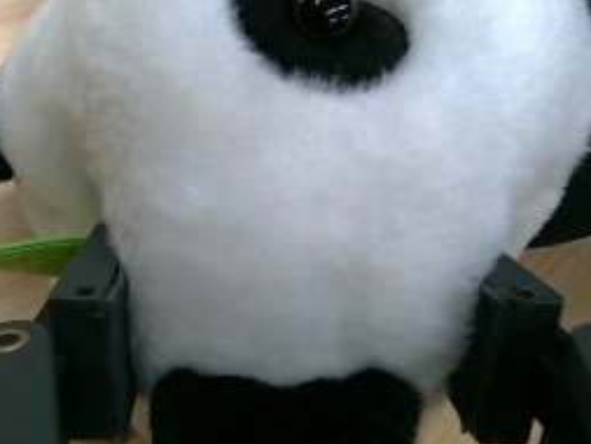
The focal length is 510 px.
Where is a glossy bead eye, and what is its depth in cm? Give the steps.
Position in the image: (328, 10)
Edges: (295, 9), (358, 9)
Size in the image = 358 - 295 = 63 px
True size ~ 1.1 cm
Depth = focal length * true size / size in the image = 510 * 1.1 / 63 = 8.9 cm
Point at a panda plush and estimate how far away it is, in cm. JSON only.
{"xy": [328, 129], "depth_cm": 8.2}
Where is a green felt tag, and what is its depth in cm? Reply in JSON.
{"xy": [38, 258], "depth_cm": 10.9}
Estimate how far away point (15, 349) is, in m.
0.067
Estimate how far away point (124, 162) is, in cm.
8.3
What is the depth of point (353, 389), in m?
0.079
